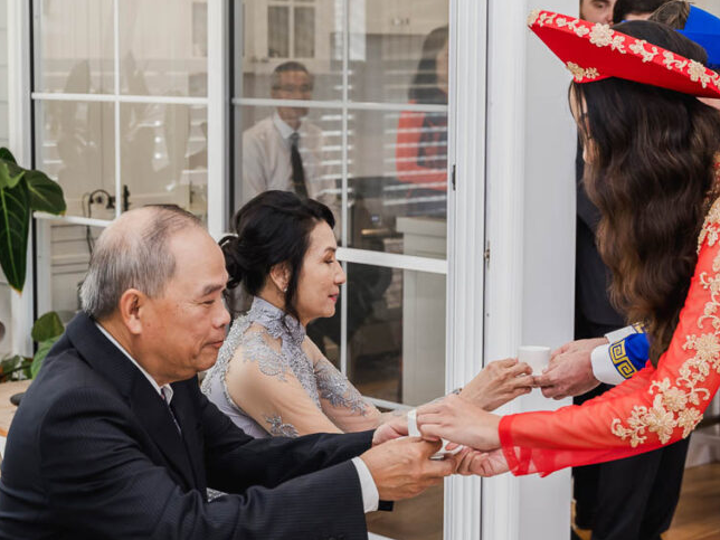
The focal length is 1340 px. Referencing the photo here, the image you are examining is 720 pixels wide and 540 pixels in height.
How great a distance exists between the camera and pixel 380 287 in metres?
3.81

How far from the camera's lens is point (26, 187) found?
4.76m

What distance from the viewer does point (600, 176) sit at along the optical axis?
1879 millimetres

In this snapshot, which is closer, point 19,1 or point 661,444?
point 661,444

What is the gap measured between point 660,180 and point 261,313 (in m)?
1.04

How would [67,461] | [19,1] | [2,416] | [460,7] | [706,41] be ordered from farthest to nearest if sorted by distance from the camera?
[19,1] > [2,416] > [460,7] > [706,41] > [67,461]

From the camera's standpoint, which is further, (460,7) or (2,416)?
(2,416)

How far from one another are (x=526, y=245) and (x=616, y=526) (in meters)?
0.87

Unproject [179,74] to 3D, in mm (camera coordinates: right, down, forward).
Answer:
(-597, -649, 4504)

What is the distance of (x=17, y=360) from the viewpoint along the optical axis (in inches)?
195

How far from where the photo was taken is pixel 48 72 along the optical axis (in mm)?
5143

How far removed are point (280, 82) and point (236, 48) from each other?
0.24 meters

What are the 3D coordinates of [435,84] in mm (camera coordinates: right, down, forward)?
(203, -499, 3605)

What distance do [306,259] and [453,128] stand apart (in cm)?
86

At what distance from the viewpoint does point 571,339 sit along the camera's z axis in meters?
3.54

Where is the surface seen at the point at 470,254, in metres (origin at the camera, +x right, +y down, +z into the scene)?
(0.28, -0.04, 3.39)

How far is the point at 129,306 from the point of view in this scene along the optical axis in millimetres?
1833

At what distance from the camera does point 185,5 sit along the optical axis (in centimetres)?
444

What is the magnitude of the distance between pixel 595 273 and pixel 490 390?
133cm

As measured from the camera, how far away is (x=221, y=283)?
187cm

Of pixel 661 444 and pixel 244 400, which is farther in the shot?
pixel 244 400

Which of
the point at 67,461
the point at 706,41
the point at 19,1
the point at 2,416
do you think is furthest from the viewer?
the point at 19,1

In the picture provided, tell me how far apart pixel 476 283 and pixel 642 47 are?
5.42 ft
